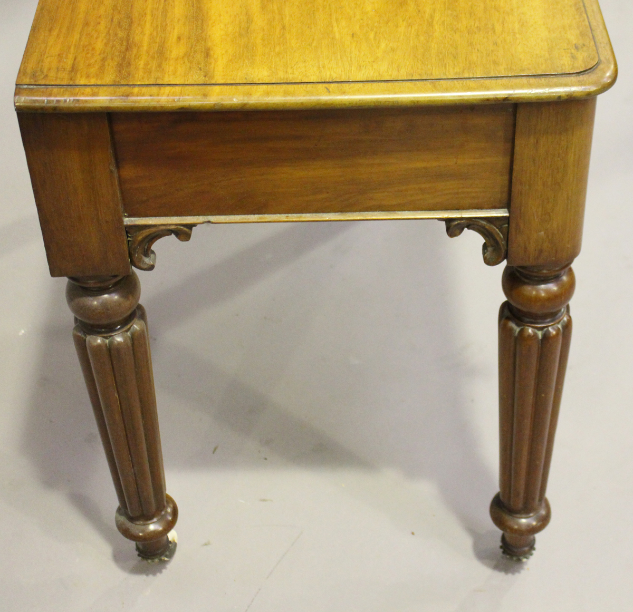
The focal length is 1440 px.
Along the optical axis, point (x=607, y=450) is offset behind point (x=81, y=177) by 0.56 m.
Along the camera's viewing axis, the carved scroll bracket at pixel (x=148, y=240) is 1.69 m out.
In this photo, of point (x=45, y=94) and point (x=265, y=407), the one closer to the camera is point (x=45, y=94).
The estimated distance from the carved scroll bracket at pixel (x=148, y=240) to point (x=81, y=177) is 0.11 m.
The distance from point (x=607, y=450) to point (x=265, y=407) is 0.54 m.
